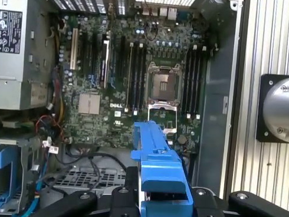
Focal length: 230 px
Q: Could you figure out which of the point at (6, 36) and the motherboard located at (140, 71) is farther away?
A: the motherboard located at (140, 71)
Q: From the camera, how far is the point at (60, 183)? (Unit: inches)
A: about 17.9 inches
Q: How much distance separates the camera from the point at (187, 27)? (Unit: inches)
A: about 20.3 inches
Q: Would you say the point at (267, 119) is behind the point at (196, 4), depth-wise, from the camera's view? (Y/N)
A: Y
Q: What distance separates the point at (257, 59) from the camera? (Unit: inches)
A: about 22.0 inches
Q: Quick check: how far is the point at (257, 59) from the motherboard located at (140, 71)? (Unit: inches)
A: about 11.1 inches
